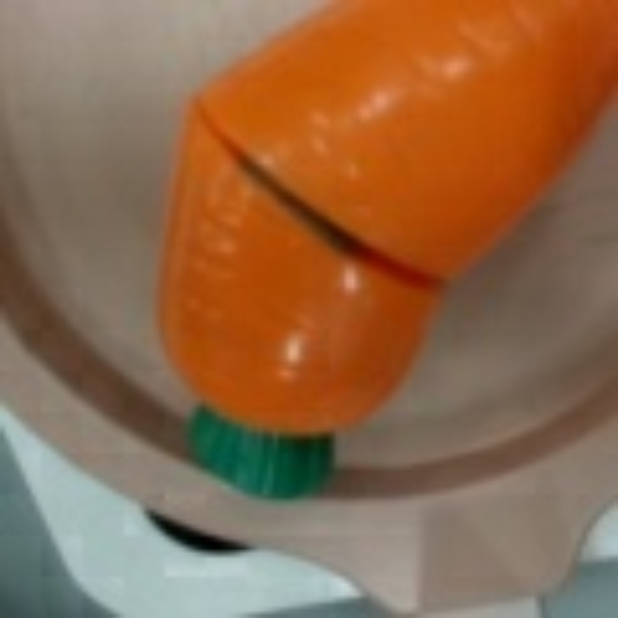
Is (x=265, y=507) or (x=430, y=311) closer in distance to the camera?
(x=430, y=311)

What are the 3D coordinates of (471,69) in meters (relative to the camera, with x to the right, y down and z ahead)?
(0.013, -0.025, 0.076)

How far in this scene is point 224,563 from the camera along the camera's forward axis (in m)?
0.149

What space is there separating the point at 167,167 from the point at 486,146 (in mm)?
53

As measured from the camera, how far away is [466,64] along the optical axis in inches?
2.97

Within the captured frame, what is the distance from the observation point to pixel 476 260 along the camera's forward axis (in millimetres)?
88

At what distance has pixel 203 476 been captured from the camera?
0.120 metres

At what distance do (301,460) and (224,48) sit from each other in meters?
0.057

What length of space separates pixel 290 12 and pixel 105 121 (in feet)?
0.100

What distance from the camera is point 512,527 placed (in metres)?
0.117

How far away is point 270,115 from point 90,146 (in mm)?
48

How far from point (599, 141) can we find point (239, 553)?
96mm

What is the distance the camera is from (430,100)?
0.247 feet

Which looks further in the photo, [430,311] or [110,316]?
[110,316]

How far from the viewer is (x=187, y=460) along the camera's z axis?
0.395ft

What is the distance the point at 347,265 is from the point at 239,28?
0.045 m

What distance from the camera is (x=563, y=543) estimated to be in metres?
0.117

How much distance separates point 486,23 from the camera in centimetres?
7.6

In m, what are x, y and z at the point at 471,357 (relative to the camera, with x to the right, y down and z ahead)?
(0.021, 0.004, 0.118)

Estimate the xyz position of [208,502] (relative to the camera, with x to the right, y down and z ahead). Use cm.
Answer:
(-1.9, 2.6, 12.1)
